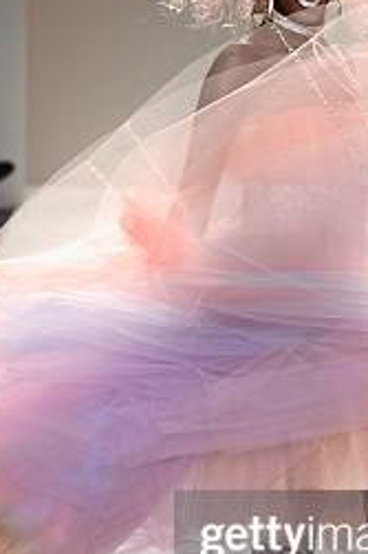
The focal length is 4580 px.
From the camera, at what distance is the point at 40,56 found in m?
17.1

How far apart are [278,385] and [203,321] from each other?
134 mm

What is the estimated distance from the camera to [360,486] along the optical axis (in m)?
4.64

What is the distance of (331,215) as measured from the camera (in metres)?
4.78

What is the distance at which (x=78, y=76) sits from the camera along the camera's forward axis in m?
17.1

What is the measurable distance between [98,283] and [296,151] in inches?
10.0

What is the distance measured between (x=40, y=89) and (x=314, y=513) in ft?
40.8

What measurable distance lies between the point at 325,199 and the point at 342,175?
0.04 m

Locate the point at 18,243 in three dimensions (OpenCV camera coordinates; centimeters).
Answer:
(-19, -4, 517)

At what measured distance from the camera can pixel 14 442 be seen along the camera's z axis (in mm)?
4682

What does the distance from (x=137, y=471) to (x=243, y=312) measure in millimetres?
196

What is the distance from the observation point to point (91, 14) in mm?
17019

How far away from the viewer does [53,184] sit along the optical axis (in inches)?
205

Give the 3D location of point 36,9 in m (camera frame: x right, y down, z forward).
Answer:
(-0.55, -0.99, 17.07)

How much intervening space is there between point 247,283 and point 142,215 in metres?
0.27

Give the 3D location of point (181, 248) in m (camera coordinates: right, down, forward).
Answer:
(0.00, -0.03, 4.82)

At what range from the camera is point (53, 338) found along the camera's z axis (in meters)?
4.77

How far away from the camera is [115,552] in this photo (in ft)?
15.7
